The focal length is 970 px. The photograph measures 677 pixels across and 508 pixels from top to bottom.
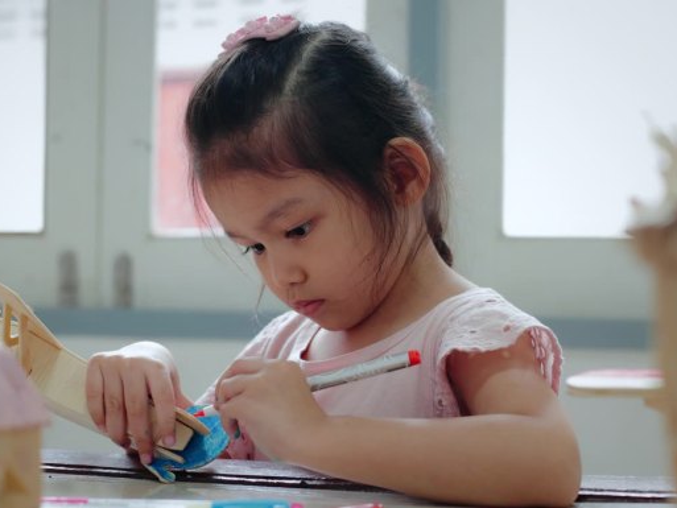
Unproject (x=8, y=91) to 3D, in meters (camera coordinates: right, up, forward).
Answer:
(-0.53, 0.26, 1.53)

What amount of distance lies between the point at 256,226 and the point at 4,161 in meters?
0.95

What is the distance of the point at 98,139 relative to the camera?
1483 millimetres

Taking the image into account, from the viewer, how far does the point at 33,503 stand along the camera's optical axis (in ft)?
0.99

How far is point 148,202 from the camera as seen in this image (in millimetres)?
1467

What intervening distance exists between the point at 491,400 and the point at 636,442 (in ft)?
2.47

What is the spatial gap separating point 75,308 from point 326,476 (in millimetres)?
954

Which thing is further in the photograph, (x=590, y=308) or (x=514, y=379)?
(x=590, y=308)

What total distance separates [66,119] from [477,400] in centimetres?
101

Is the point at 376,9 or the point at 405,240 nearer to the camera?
the point at 405,240

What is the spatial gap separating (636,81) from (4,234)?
0.98 m

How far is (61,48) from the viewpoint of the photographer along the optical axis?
1.49 metres

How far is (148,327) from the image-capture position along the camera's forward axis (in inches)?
55.7

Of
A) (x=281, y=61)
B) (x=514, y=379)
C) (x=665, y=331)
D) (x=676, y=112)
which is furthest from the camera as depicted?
(x=676, y=112)

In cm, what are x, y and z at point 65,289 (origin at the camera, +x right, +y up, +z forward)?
(-42, -6, 148)

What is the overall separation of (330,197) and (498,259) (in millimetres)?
684

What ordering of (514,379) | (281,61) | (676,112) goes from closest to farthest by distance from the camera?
(514,379)
(281,61)
(676,112)

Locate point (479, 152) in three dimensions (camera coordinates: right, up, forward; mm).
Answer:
(200, 144, 1379)

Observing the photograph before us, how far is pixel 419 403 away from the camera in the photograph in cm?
76

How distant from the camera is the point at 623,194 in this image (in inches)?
54.2

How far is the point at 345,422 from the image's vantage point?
0.60 metres

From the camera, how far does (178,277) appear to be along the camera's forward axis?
4.81ft

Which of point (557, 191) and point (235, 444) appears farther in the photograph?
point (557, 191)
